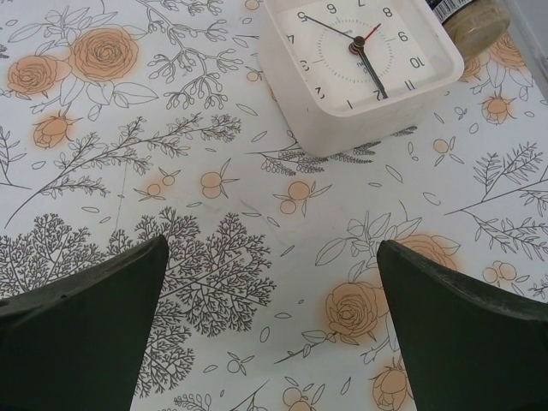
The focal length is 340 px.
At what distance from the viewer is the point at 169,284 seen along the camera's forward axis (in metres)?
0.165

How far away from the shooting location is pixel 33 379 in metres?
0.069

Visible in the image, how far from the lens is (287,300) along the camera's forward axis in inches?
6.57

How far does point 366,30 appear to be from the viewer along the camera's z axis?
178 mm

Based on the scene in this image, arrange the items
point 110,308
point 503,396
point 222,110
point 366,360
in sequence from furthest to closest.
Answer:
point 222,110, point 366,360, point 110,308, point 503,396

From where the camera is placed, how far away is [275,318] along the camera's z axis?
164 millimetres

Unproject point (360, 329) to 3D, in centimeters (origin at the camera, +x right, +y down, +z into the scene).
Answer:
(4.2, 6.2, 16.5)

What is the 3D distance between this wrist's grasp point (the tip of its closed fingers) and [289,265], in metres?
0.027

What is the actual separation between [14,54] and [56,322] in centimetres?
19.5

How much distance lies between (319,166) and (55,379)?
14.8 centimetres

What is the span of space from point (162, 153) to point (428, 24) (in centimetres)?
15.7

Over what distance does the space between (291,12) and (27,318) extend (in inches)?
6.90

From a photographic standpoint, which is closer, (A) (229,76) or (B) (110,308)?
(B) (110,308)

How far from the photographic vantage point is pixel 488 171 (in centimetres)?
19.4

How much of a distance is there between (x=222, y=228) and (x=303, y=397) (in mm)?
89

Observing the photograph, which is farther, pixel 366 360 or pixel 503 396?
pixel 366 360

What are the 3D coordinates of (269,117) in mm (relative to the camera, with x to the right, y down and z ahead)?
(-4, -50, 194)

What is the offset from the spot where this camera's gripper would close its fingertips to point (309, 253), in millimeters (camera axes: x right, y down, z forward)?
(19, 7, 25)

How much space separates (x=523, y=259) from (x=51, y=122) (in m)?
0.270

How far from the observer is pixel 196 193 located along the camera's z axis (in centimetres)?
17.9

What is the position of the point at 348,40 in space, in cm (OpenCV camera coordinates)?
(3.8, -8.6, 17.6)

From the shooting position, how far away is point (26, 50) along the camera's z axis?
0.196 meters

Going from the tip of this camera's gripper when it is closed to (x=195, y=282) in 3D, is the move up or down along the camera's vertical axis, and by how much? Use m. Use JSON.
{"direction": "down", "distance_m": 0.020}

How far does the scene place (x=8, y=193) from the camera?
0.172m

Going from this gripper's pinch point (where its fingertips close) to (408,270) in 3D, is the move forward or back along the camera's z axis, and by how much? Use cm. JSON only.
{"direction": "back", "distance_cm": 3.3}

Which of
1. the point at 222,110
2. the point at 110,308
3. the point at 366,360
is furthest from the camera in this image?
the point at 222,110

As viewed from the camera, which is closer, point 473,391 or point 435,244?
point 473,391
